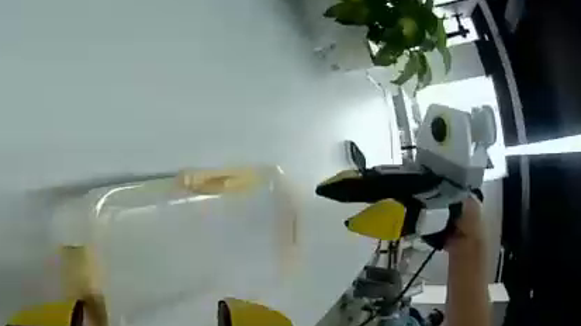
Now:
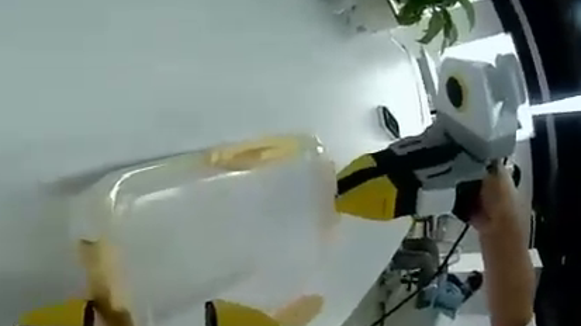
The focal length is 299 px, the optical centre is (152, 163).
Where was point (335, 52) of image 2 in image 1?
[310, 88]
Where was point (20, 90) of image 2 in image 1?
[17, 101]
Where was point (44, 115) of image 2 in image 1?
[37, 127]
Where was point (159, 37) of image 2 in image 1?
[148, 63]
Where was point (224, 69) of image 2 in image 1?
[203, 98]
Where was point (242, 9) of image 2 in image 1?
[226, 42]
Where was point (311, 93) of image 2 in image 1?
[282, 125]
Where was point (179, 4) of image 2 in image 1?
[169, 34]
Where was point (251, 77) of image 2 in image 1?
[227, 108]
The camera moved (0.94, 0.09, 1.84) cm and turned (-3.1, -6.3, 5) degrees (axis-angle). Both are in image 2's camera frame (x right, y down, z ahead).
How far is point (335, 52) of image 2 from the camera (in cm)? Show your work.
Same point in image 1: (310, 88)
Lens distortion: too large to triangulate
Depth ≈ 38.6 cm
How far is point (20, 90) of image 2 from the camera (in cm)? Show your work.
Same point in image 1: (17, 101)
Lens distortion: too large to triangulate
Depth ≈ 16.9 cm
